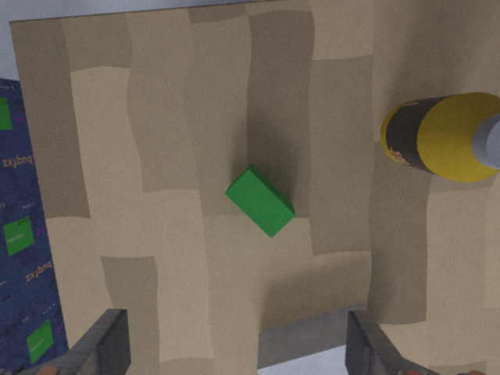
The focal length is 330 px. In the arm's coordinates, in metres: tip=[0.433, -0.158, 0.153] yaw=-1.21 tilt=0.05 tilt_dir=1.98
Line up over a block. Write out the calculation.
Block: at (261, 201)
Going straight down, the gripper lands at: (256, 211)
Error right in the picture ≈ 0.004 m
Error up in the picture ≈ 0.009 m
Picture right, in the arm's axes = (cos(yaw), sin(yaw)) = (cos(-1.21), sin(-1.21)) = (0.353, -0.936)
Picture up, in the arm's axes = (-sin(yaw), cos(yaw)) = (0.936, 0.353)
Move = error right × picture right + error up × picture up = 0.004 × (0.353, -0.936) + 0.009 × (0.936, 0.353) = (0.010, -0.001) m
Target = tip + move = (0.433, -0.158) + (0.010, -0.001) = (0.443, -0.159) m
Distance to move = √(0.010² + (-0.001)²) = 0.010 m
Lined up to begin with (within 0.02 m)? 0.010 < 0.02, so yes
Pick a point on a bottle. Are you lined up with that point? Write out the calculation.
Bottle: at (446, 135)
Going straight down, the gripper lands at: (256, 211)
Error right in the picture ≈ 0.116 m
Error up in the picture ≈ 0.065 m
Picture right, in the arm's axes = (cos(yaw), sin(yaw)) = (cos(-1.21), sin(-1.21)) = (0.353, -0.936)
Picture up, in the arm's axes = (-sin(yaw), cos(yaw)) = (0.936, 0.353)
Move = error right × picture right + error up × picture up = 0.116 × (0.353, -0.936) + 0.065 × (0.936, 0.353) = (0.102, -0.086) m
Target = tip + move = (0.433, -0.158) + (0.102, -0.086) = (0.535, -0.244) m
Distance to move = √(0.102² + (-0.086)²) = 0.133 m
Lined up (within 0.02 m)? 0.133 ≥ 0.02, so no
